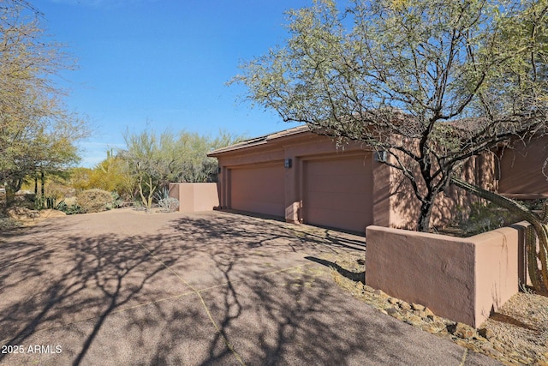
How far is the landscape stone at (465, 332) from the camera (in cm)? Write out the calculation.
Endpoints: (454, 328), (475, 335)
Real span: about 23.7 cm
Span in pixels = sqrt((475 - 454)^2 + (335 - 328)^2) = 22 px
Focal length: about 290 px
Depth = focal length * real span / span in pixels = 290 * 23.7 / 22 = 312.4 cm
